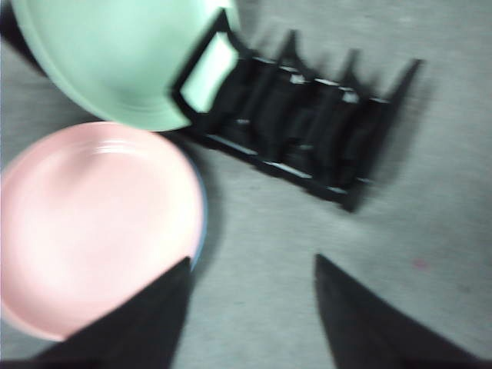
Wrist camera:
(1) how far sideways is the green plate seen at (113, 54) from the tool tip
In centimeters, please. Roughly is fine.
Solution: 13 cm left
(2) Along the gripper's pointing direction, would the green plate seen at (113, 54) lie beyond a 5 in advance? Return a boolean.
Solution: True
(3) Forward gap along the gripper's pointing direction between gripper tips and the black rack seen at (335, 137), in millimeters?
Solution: ~197 mm
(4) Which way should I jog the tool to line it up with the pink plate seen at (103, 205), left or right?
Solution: Left
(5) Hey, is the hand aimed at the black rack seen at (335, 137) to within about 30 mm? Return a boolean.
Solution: False
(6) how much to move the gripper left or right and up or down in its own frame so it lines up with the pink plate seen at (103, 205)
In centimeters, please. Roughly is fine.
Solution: 15 cm left; 7 cm down
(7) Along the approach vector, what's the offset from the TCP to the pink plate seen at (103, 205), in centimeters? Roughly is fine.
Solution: ~21 cm
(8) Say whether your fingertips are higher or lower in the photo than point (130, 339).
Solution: Higher
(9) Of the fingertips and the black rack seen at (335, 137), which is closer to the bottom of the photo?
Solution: The fingertips
